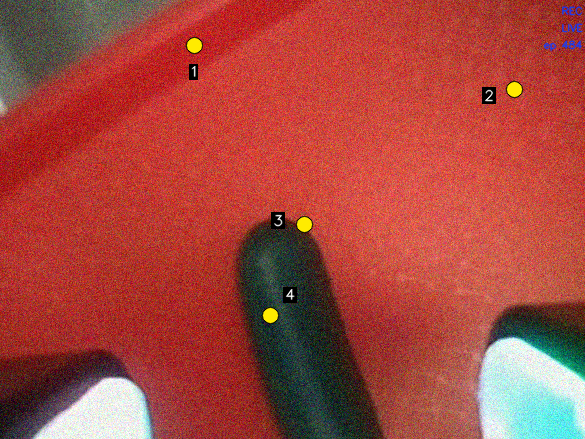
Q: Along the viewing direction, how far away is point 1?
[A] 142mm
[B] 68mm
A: [A]
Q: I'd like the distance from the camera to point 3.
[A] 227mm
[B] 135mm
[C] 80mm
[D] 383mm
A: [B]
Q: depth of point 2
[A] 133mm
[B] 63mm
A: [A]
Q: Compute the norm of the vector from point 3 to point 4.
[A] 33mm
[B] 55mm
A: [A]
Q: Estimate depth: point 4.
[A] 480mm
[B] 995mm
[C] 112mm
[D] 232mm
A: [C]
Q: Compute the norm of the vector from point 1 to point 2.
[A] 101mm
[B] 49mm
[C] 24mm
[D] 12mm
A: [A]
